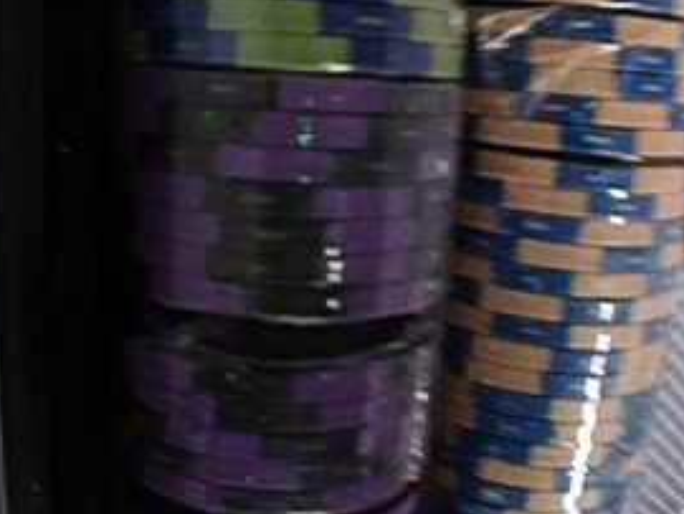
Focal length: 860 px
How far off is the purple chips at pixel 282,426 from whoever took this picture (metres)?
0.085m
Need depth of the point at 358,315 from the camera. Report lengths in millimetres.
85mm
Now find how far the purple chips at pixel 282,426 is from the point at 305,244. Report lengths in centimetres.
1.9cm
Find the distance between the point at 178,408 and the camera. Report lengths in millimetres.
86mm
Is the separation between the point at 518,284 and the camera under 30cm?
yep
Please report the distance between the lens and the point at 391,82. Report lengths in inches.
3.2in
